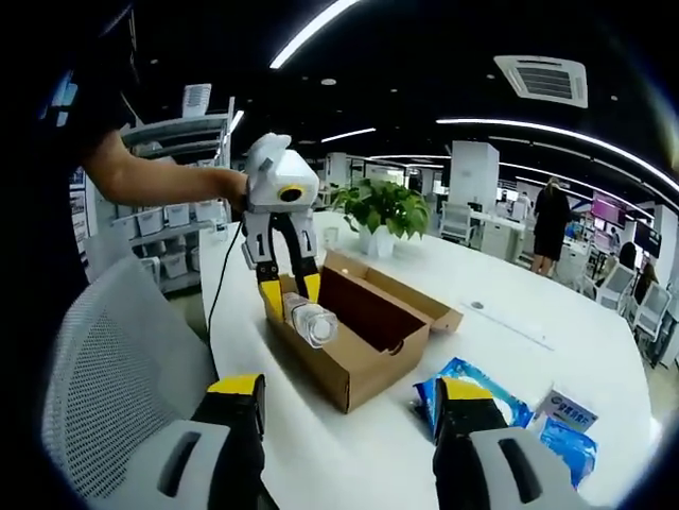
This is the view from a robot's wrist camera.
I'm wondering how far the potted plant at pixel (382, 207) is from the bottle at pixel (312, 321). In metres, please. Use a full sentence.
The actual distance between the bottle at pixel (312, 321) and the potted plant at pixel (382, 207) is close to 0.66 metres.

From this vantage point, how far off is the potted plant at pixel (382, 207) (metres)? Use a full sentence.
Relative to the camera, the potted plant at pixel (382, 207) sits at a depth of 0.76 metres.

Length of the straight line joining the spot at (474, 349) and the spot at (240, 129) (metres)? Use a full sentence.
The segment joining the spot at (474, 349) and the spot at (240, 129) has a length of 5.78 metres.

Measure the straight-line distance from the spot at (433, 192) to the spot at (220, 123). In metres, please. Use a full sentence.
From the spot at (433, 192) to the spot at (220, 123) it is 5.27 metres.

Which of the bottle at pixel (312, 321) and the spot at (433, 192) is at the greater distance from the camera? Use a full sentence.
Of the two, the bottle at pixel (312, 321) and the spot at (433, 192), the farther is the spot at (433, 192).

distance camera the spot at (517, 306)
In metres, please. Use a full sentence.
The camera sees the spot at (517, 306) at a depth of 0.53 metres.

